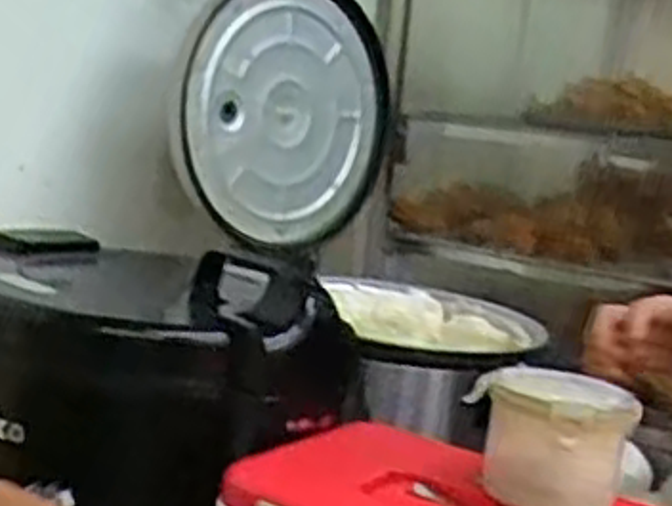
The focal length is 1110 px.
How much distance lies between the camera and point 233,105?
149.9 centimetres

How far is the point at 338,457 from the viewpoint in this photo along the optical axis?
0.850 m

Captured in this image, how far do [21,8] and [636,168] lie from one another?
2.869 ft

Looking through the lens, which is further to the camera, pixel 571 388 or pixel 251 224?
pixel 251 224

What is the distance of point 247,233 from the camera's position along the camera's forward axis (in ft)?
5.068

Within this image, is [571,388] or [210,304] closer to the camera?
[571,388]

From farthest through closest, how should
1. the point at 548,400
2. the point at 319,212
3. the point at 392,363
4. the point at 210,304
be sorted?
the point at 319,212, the point at 392,363, the point at 210,304, the point at 548,400

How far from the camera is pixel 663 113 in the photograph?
59.04 inches

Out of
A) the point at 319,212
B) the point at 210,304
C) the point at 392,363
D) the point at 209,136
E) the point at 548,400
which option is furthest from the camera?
the point at 319,212

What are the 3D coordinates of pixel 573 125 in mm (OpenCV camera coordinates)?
(330, -178, 1575)

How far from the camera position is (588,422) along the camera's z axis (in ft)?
2.575

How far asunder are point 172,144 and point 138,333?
22.56 inches

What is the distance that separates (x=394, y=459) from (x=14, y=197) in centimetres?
77.9

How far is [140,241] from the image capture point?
5.079ft

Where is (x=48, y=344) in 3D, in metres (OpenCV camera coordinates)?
(-0.242, 0.077, 0.919)

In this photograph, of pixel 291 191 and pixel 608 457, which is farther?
pixel 291 191

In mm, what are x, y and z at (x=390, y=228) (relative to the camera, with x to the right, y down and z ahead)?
(83, -38, 1718)

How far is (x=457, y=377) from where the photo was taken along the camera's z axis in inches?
47.37

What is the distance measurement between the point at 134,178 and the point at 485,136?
1.698 ft

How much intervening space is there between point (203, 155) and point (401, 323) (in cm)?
35.5

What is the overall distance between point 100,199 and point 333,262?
351 millimetres

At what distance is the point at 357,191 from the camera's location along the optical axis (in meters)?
1.692

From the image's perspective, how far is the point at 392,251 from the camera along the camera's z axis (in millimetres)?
1684
